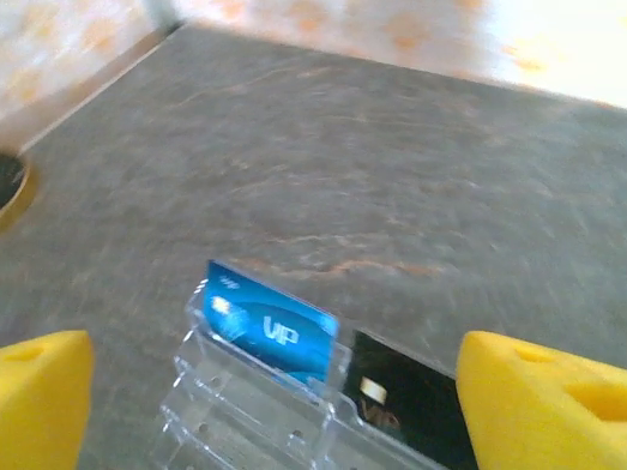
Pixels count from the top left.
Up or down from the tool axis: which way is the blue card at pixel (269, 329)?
down
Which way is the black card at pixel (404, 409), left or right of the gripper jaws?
right
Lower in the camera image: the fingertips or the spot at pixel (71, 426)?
the spot at pixel (71, 426)
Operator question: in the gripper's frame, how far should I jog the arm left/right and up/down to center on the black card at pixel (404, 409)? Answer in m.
0.061 m right, then 0.123 m down
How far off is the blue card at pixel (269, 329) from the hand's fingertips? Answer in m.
around 0.179 m
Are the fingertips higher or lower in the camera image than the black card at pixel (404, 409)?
higher
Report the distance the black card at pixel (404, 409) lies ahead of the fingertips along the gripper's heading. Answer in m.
around 0.083 m
